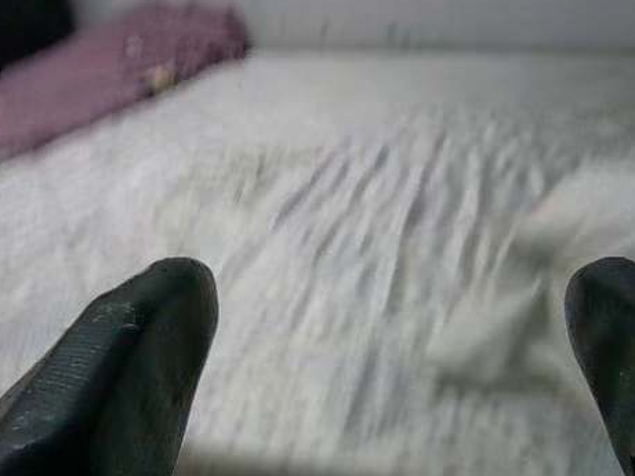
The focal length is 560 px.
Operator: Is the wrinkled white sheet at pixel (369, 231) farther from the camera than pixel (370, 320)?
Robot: Yes.
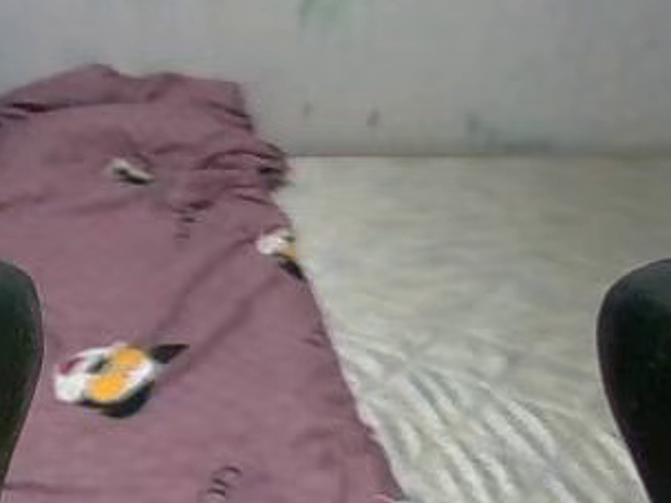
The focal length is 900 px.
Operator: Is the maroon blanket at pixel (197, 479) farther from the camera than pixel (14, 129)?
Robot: No.
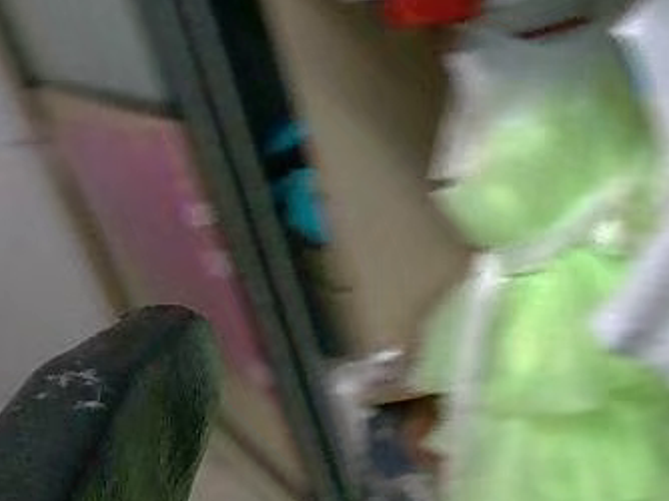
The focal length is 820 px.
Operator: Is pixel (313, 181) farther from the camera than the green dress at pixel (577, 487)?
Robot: Yes.
